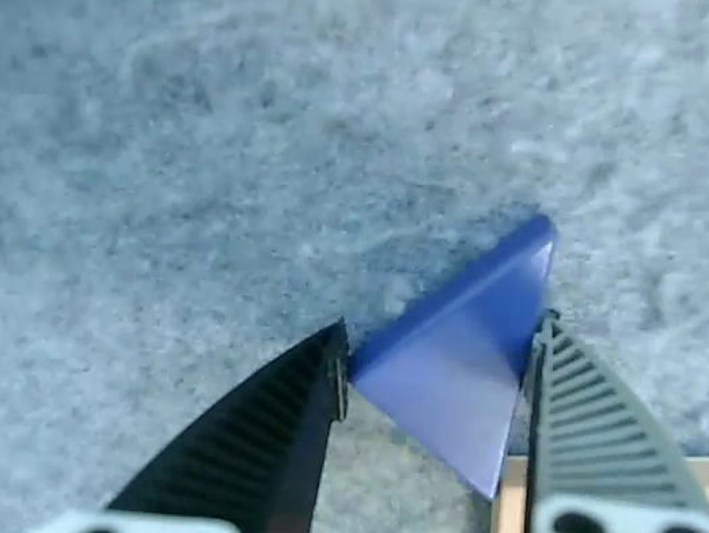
**Question:** I'd like the distance from the camera to the surface at 330,475. (in mm) A rough figure will do.
**Answer:** 142 millimetres

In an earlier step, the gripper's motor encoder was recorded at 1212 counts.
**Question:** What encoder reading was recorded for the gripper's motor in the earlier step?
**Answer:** 1212 counts

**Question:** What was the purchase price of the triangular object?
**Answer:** The photo cannot show its price.

**Question:** what depth is the surface at 220,185 at
(in mm) A rough figure will do.
**Answer:** 109 millimetres

**Question:** Where along the depth axis is the surface at 79,133, counting from the camera (mm)? A rough figure will do.
**Answer:** 106 millimetres

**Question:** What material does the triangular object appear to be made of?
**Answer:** It appears to be made of smooth, glossy plastic or painted wood.

**Question:** If you measured from the camera, would the dark blue triangle located at 454,367 or the surface at 427,526 be closer?
**Answer:** The dark blue triangle located at 454,367

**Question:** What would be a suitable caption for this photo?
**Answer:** Gripper holding a blue triangular block

